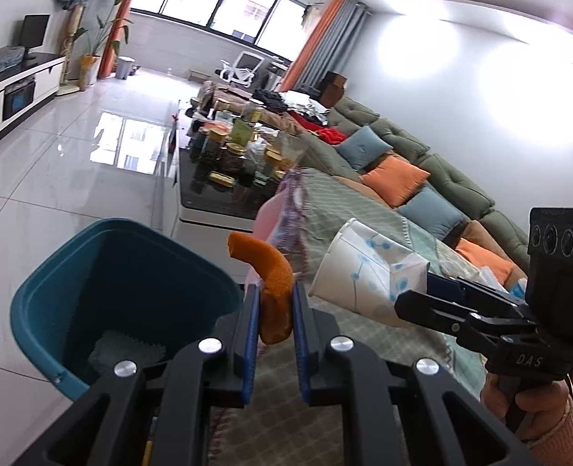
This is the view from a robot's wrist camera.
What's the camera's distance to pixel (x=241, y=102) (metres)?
1.82
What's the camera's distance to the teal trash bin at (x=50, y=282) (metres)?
0.19
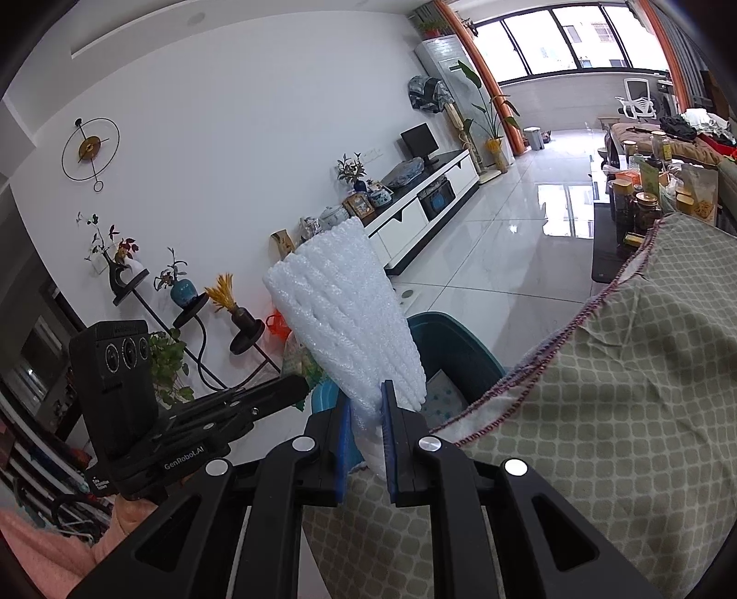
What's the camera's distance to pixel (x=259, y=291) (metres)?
1.47
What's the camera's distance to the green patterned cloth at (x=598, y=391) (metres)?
0.10
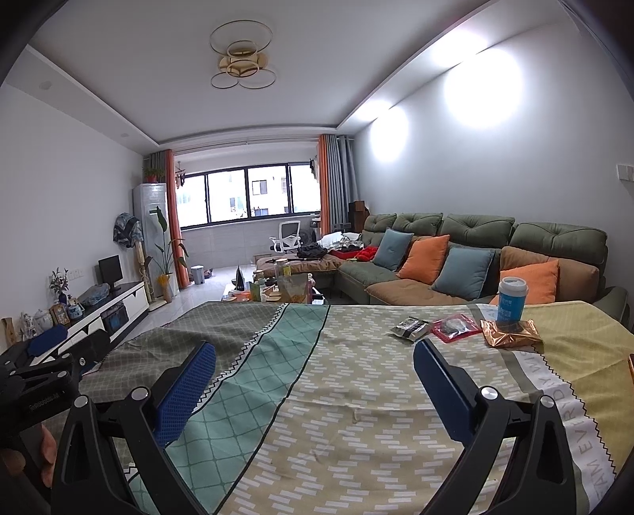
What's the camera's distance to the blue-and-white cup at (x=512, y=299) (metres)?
0.28
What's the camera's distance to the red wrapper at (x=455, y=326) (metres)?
0.31
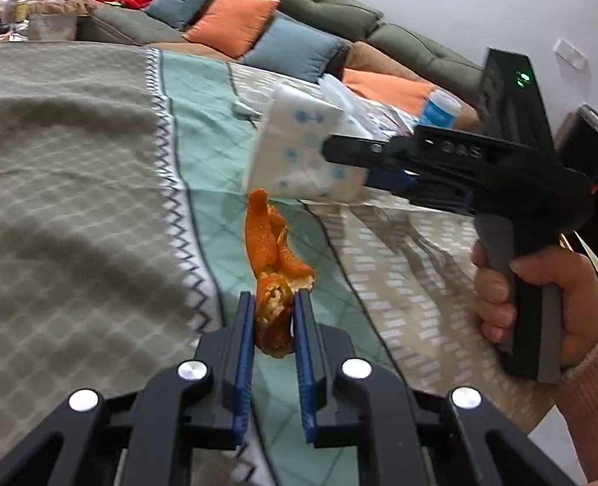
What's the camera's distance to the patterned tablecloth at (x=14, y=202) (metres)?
0.12
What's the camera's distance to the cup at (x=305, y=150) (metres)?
0.23
